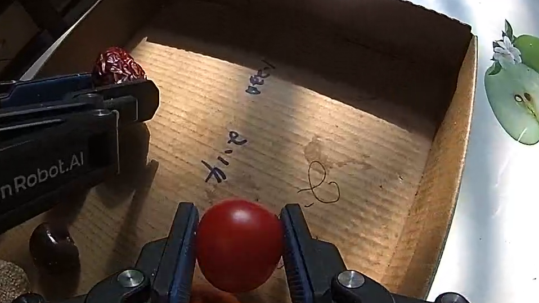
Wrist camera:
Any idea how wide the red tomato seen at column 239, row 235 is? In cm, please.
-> 2.7 cm
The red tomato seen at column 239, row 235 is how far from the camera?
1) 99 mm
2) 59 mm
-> 1
